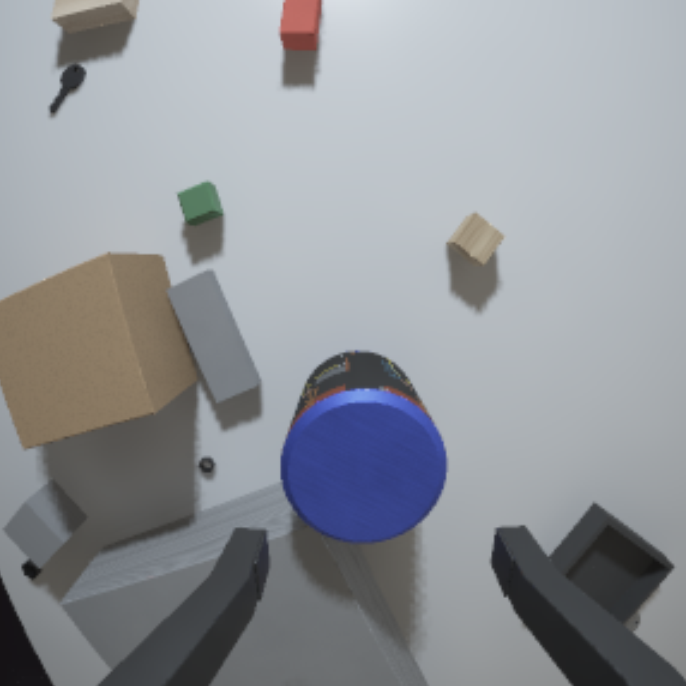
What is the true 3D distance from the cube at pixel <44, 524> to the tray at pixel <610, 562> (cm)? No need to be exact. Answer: 44 centimeters
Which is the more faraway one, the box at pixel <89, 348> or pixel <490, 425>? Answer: pixel <490, 425>
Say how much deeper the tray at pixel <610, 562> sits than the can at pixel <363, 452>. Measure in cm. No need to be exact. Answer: 13 centimeters
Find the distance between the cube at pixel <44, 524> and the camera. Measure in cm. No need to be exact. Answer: 28 centimeters
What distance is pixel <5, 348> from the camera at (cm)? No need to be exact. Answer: 23 centimeters
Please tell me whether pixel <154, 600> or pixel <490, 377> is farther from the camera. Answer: pixel <490, 377>
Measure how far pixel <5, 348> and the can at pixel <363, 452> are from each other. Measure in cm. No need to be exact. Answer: 20 centimeters
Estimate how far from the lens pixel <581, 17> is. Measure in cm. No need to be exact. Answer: 27 centimeters
